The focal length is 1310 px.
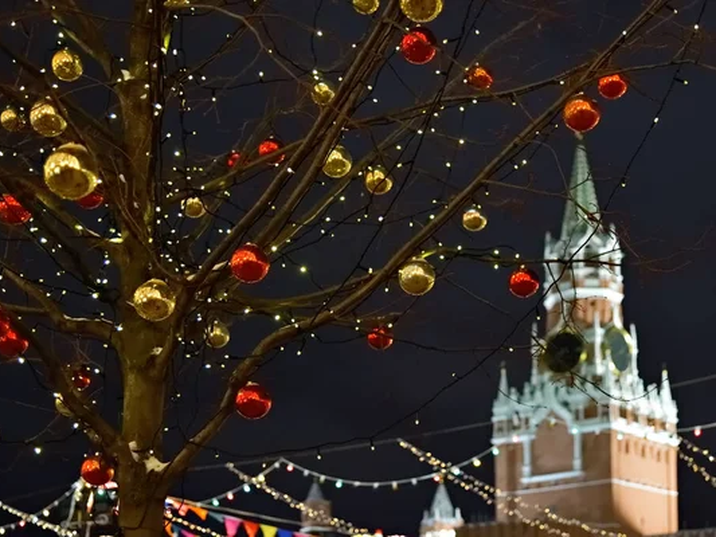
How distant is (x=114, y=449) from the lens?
490 cm

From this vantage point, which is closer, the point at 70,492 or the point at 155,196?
the point at 155,196

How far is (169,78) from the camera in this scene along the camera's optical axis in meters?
5.40

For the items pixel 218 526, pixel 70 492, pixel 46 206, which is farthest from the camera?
pixel 218 526

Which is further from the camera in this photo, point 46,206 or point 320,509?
point 320,509

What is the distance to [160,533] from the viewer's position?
4.92m

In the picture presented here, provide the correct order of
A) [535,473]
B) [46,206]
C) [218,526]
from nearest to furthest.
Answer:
[46,206], [218,526], [535,473]

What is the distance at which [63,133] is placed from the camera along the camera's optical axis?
189 inches

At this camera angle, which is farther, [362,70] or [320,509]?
[320,509]

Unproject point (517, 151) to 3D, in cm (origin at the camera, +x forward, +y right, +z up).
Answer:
(458, 56, 41)

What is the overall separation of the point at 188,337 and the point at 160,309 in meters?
0.76

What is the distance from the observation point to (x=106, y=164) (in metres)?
5.21

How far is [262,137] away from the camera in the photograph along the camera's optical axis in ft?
19.4

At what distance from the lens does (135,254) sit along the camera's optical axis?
520 cm

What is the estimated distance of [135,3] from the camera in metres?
5.36

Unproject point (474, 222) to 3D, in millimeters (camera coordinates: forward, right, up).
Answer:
(5696, 507, 201)

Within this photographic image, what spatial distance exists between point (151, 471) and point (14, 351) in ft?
2.40

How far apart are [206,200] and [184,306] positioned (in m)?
1.39

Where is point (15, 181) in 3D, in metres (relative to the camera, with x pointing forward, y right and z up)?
(4.89, -1.27, 0.32)

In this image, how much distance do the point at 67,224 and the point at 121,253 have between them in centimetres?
26

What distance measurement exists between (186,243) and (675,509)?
50144mm

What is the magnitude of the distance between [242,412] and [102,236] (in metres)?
0.91

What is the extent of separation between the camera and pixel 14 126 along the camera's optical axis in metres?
5.43
